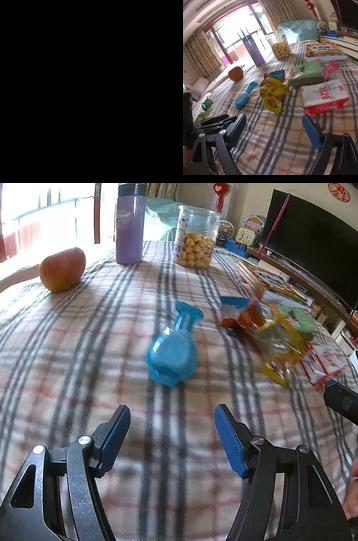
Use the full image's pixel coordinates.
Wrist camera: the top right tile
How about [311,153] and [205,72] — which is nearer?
[311,153]

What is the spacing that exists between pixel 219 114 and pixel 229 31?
152.93 inches

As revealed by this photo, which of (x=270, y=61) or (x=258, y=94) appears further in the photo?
(x=270, y=61)

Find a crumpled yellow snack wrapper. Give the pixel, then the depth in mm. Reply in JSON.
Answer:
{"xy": [274, 94], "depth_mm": 156}

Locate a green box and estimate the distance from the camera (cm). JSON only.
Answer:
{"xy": [306, 73], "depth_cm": 16.5}

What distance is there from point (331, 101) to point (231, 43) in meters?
4.03

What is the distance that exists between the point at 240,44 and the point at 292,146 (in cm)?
396.2

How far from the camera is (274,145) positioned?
11.8cm

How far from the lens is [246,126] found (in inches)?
7.06

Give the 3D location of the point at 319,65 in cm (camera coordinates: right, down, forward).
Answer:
(10.7, -4.9, 15.3)

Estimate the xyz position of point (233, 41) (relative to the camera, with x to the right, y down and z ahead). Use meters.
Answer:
(-1.682, -2.091, 3.034)

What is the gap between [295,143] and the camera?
106 millimetres

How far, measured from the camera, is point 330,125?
9.7 centimetres

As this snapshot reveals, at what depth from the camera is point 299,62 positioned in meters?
0.30

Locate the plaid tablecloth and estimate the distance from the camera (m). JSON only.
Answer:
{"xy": [285, 134], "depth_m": 0.127}

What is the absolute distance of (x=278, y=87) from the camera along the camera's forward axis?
0.551 ft

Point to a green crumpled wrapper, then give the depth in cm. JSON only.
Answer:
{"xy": [207, 102], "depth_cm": 36.6}

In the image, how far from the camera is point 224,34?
2.67m

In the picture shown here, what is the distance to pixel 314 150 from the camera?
8.3cm

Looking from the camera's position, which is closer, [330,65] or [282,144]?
[282,144]

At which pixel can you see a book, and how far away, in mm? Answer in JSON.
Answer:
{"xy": [323, 51], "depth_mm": 242}

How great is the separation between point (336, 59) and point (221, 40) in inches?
157.92
